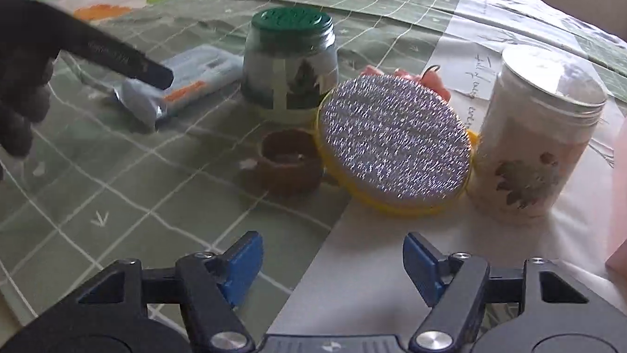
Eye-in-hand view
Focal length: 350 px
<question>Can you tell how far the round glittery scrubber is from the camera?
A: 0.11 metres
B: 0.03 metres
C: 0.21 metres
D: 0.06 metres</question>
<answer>C</answer>
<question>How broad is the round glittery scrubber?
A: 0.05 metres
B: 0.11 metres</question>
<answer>B</answer>
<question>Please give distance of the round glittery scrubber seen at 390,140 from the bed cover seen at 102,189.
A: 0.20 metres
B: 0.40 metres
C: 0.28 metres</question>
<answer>A</answer>
